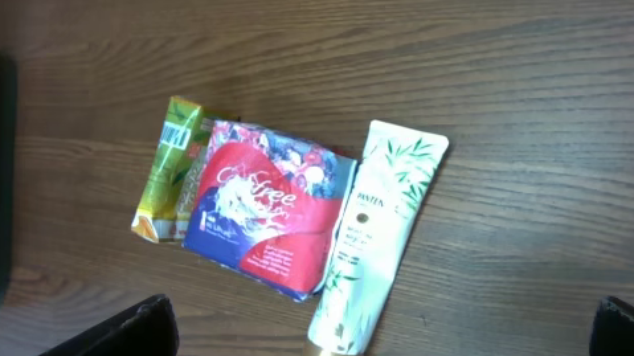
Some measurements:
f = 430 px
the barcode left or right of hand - left
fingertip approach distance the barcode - 286 millimeters
